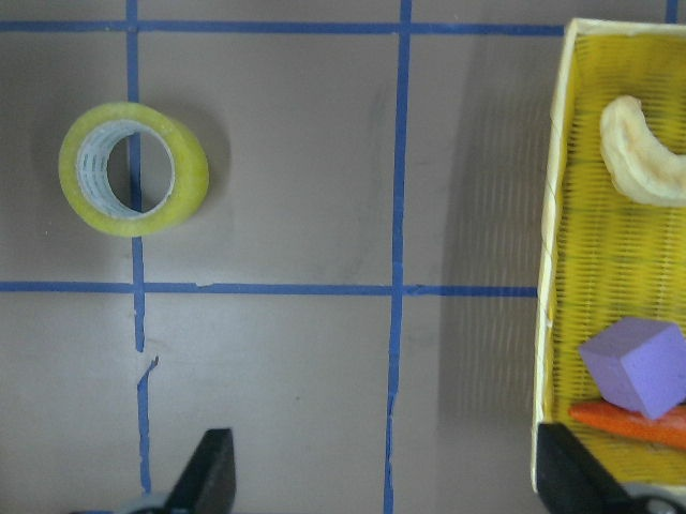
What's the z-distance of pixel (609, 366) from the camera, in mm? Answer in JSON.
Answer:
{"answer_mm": 417}
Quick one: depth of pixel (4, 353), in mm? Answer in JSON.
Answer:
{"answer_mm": 480}
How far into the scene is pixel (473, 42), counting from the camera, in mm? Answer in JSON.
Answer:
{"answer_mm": 439}
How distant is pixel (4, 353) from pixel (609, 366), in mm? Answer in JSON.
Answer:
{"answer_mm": 555}
